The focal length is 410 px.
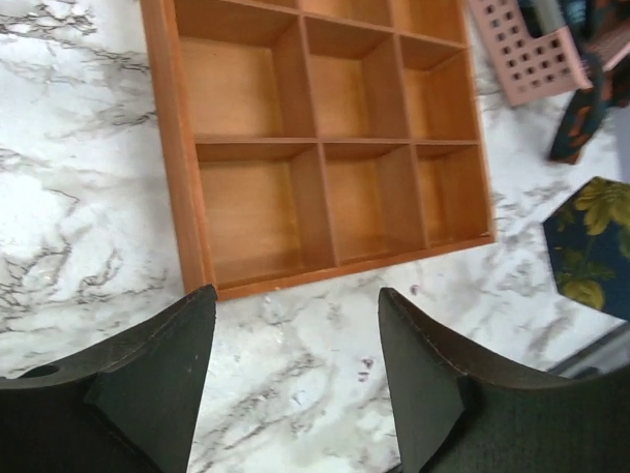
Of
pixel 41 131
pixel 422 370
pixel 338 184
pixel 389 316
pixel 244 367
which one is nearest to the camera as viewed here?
pixel 422 370

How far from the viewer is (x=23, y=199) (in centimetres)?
21.8

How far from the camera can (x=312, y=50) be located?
313 millimetres

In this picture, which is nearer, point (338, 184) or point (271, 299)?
point (271, 299)

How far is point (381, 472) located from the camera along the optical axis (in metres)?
0.331

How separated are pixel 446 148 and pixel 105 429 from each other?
33.2 centimetres

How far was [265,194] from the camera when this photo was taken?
292 mm

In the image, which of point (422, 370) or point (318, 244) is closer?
point (422, 370)

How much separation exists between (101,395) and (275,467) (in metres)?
0.253

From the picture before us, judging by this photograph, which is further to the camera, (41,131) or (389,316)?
(41,131)

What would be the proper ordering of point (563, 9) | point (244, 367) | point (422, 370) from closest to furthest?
point (422, 370), point (244, 367), point (563, 9)

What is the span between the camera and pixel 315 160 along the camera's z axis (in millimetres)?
269

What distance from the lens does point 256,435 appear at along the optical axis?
27.7cm

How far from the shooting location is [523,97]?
1.447ft

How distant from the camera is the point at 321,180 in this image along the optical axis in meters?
0.266

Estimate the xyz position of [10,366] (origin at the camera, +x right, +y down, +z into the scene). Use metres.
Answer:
(-0.160, 0.069, 0.209)

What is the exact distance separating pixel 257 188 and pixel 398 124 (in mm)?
122

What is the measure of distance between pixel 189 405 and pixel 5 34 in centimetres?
23.1

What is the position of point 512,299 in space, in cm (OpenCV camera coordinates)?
(21.6, 6.9, 44.0)

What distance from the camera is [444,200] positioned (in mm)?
388

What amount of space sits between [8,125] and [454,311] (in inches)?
14.59

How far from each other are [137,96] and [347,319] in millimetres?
217

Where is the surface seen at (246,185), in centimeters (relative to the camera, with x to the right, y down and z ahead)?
(-4.8, -3.5, 28.5)
